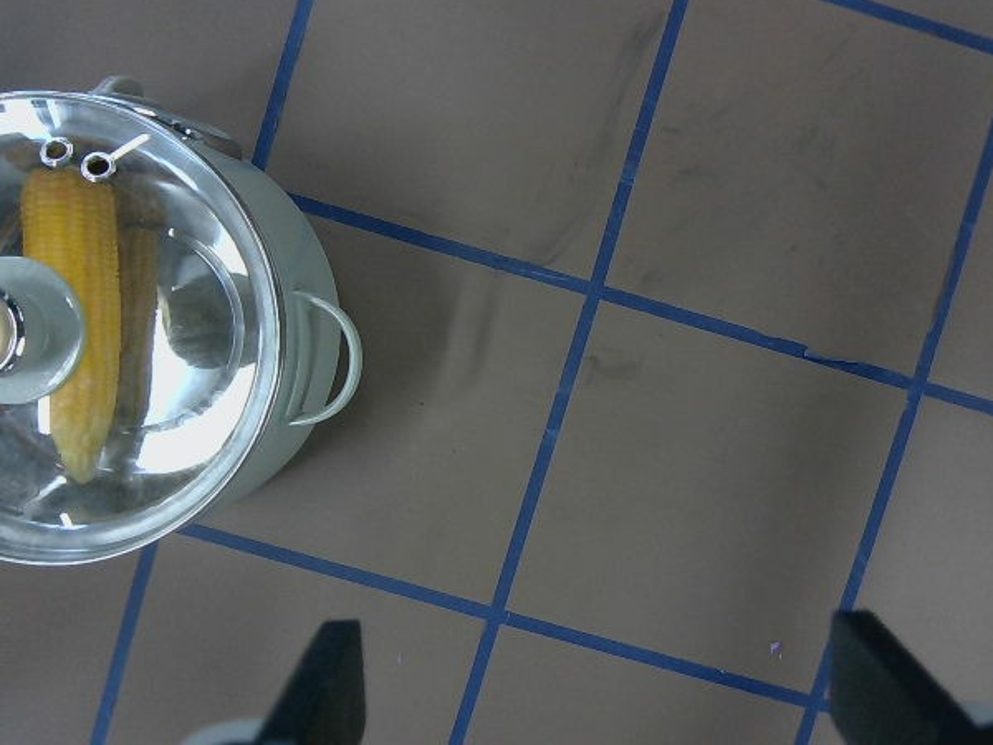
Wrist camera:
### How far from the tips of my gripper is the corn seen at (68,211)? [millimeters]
387

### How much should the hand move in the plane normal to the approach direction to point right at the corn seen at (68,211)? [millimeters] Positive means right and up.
(-263, 108)

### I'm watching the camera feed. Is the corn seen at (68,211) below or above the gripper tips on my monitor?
above

